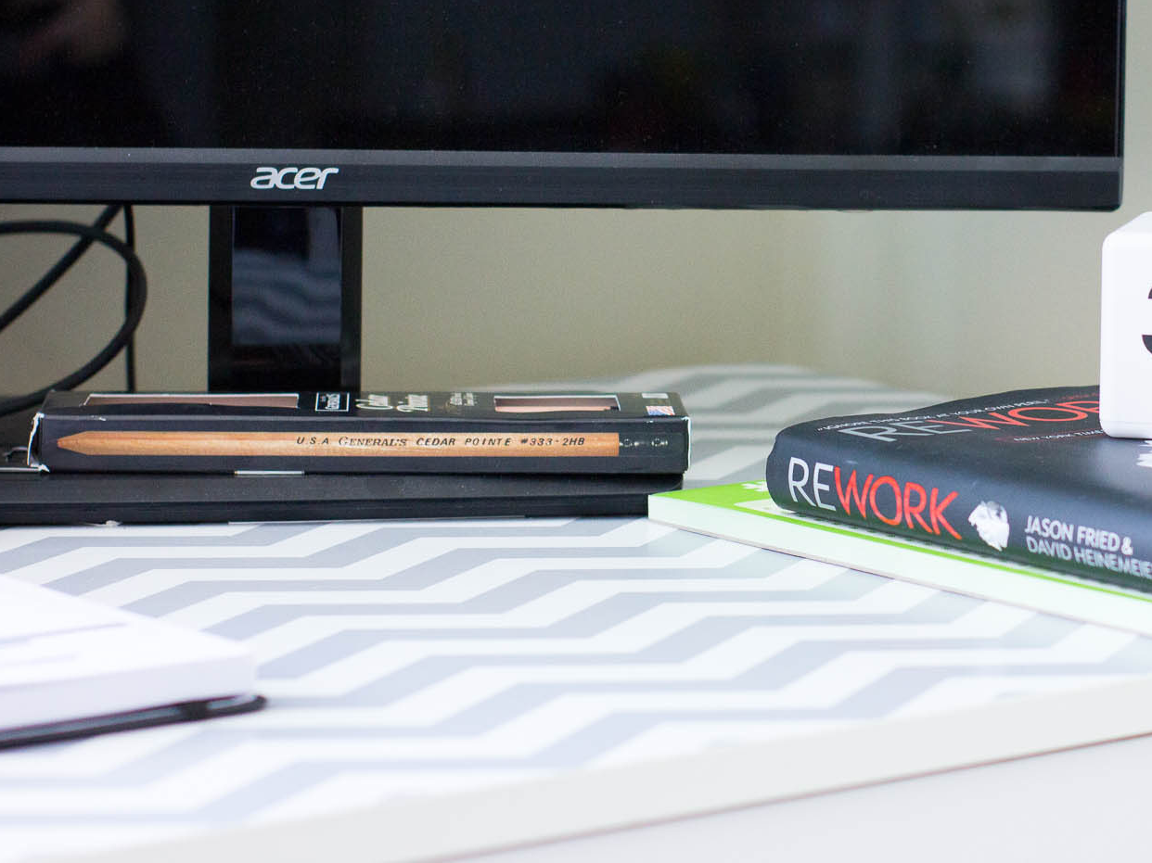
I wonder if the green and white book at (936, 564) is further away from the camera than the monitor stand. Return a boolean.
false

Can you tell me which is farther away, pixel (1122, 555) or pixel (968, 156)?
That's pixel (968, 156).

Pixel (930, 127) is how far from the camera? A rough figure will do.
Pixel (930, 127) sits about 0.96 m away.

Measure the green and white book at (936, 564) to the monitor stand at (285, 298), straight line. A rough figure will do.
That's roughly 0.29 m.

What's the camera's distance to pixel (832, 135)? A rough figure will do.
Roughly 0.95 m from the viewpoint.

